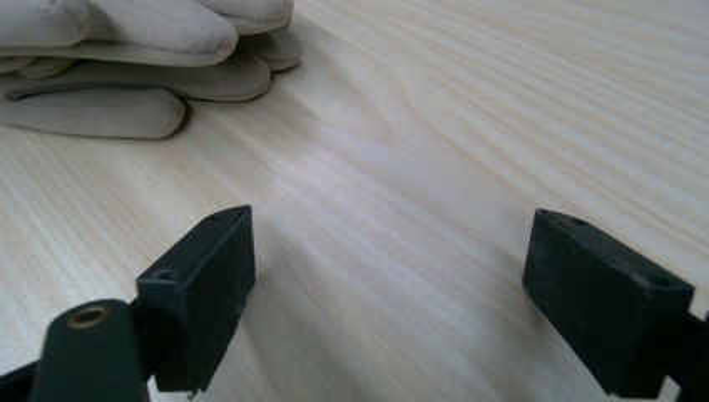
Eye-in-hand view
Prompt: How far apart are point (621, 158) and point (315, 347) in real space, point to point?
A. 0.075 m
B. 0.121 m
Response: B

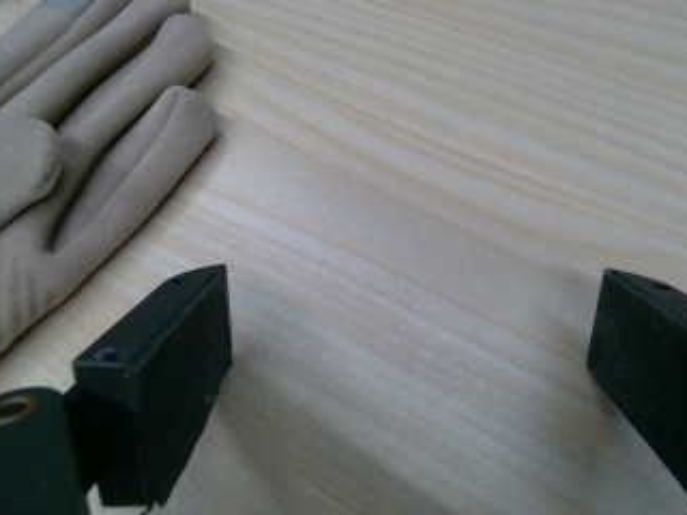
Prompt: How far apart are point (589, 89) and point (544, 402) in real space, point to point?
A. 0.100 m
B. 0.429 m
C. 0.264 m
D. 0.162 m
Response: A

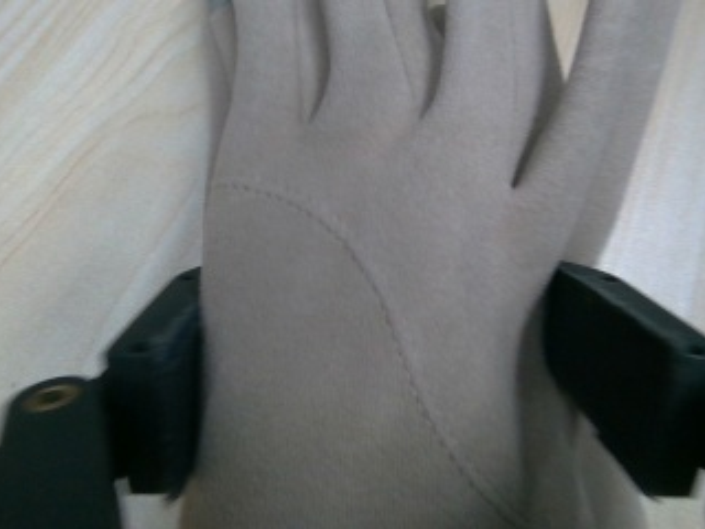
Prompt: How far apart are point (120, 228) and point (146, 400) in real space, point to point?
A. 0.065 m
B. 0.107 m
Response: A

